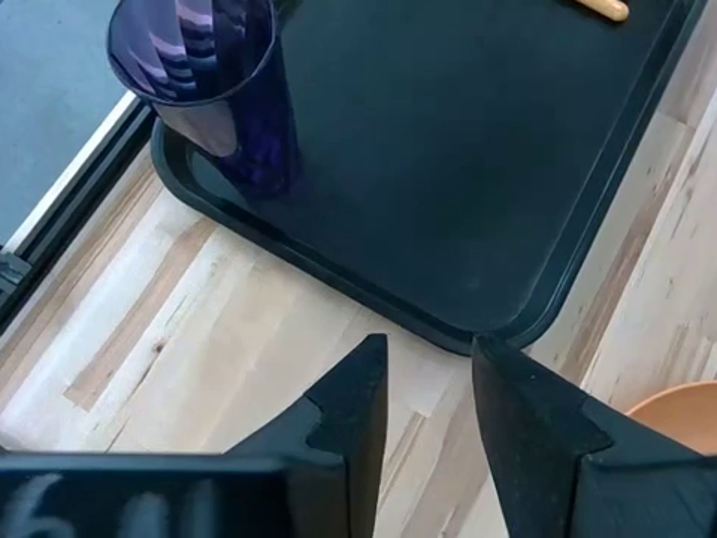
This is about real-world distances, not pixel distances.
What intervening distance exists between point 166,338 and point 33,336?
0.336 ft

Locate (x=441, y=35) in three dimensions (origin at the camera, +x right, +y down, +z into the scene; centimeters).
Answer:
(7.6, -21.2, 43.4)

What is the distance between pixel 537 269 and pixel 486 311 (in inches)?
2.12

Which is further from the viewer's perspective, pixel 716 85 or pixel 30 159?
pixel 30 159

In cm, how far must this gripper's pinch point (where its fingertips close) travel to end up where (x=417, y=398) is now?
26.4

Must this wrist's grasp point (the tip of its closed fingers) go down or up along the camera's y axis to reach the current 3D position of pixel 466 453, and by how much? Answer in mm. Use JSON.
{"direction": "down", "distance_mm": 115}

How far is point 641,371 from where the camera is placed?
0.35 meters

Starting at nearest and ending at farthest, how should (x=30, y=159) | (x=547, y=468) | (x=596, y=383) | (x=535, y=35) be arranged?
(x=547, y=468), (x=596, y=383), (x=535, y=35), (x=30, y=159)

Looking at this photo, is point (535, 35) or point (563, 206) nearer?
point (563, 206)

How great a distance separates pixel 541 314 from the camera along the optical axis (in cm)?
34.9

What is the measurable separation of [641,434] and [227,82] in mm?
251

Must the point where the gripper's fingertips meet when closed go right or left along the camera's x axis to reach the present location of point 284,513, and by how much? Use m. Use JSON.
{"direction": "left", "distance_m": 0.023}

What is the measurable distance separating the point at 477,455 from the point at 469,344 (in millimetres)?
82

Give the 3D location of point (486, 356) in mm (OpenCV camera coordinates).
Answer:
(25, 17, 92)

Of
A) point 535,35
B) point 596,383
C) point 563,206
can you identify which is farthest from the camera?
point 535,35

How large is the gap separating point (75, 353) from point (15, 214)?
1205 mm

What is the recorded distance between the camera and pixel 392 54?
17.01 inches

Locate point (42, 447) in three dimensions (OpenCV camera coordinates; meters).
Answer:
(-0.230, 0.131, 0.366)

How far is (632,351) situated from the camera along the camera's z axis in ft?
1.18

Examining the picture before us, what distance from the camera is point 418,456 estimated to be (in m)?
0.35

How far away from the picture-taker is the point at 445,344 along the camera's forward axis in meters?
0.35

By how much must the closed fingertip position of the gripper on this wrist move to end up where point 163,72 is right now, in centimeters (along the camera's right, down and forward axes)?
(-11.5, -11.8, 14.0)

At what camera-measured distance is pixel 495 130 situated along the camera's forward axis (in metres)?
0.41

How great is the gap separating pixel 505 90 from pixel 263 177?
0.22 meters

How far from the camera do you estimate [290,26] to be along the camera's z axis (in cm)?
44.5

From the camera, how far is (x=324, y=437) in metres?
0.06

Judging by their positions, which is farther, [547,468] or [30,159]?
[30,159]
